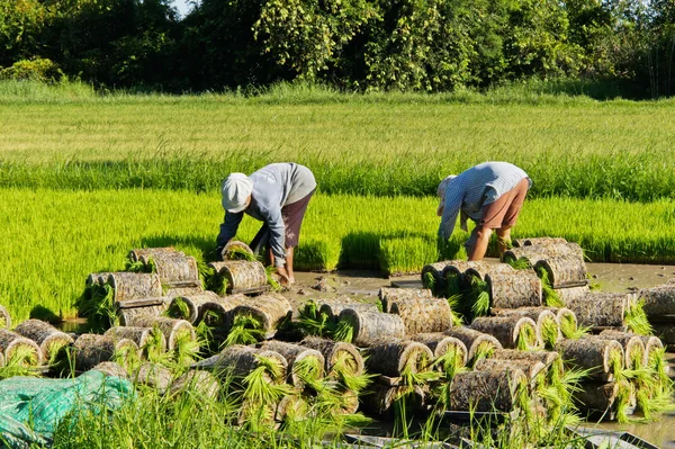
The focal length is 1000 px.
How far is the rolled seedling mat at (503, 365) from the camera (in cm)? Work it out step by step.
Edge pixels: (474, 365), (544, 374)
Physical span ≈ 35.5 cm
Apparent span = √((544 - 474)² + (374 - 365)²) = 71 px
Depth = focal length × physical span / apparent span = 1000 × 35.5 / 71 = 500.0 cm
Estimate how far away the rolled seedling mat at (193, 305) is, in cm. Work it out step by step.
Edge pixels: (167, 314), (220, 297)
Physical span ≈ 37.0 cm
Apparent span = √((220 - 167)² + (314 - 297)²) = 56 px
Depth = focal length × physical span / apparent span = 1000 × 37.0 / 56 = 660.7 cm
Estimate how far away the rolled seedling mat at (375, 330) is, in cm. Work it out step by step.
Edge pixels: (338, 319), (404, 327)
Physical span ≈ 38.6 cm
Apparent span = √((404 - 338)² + (327 - 319)²) = 66 px
Depth = focal length × physical span / apparent span = 1000 × 38.6 / 66 = 584.8 cm
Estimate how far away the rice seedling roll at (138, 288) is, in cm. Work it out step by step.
Edge pixels: (111, 286), (160, 282)
Physical span ≈ 33.7 cm
Apparent span = √((160 - 111)² + (286 - 282)²) = 49 px
Depth = focal length × physical span / apparent span = 1000 × 33.7 / 49 = 687.8 cm
